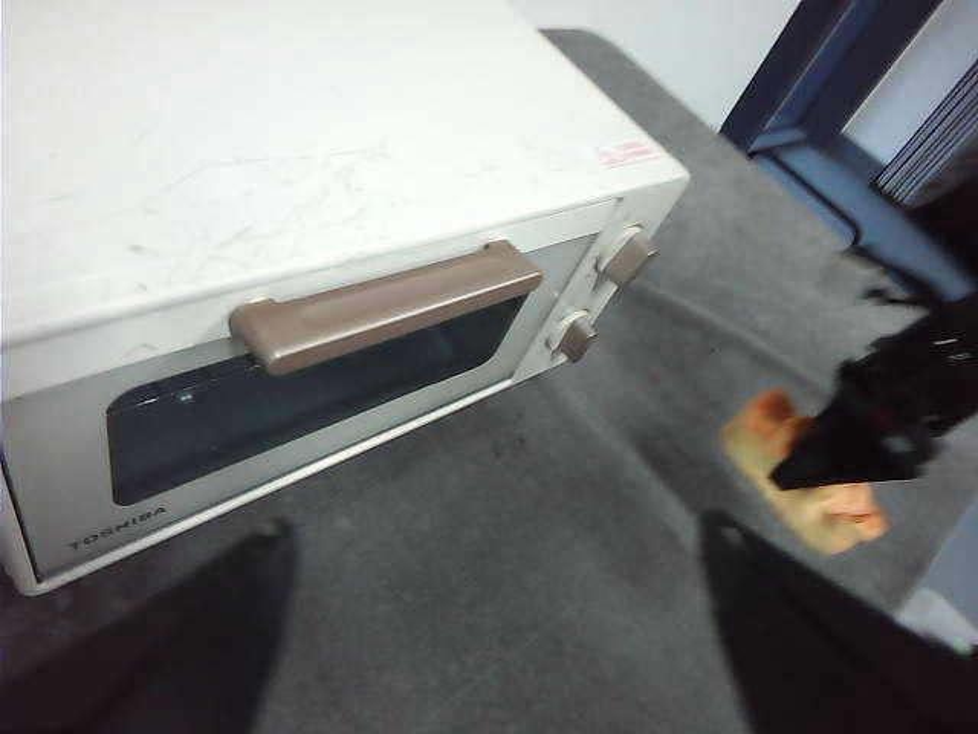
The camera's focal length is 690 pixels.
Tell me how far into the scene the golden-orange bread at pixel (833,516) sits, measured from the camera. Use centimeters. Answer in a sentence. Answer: Measured from the camera, the golden-orange bread at pixel (833,516) is 43.7cm away.
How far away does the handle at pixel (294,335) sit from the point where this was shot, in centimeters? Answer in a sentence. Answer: In this image, the depth of the handle at pixel (294,335) is roughly 24.2cm.
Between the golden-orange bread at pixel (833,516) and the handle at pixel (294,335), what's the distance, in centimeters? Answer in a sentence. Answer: The actual distance between the golden-orange bread at pixel (833,516) and the handle at pixel (294,335) is close to 35.7cm.
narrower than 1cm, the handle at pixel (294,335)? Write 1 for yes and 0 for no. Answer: 0
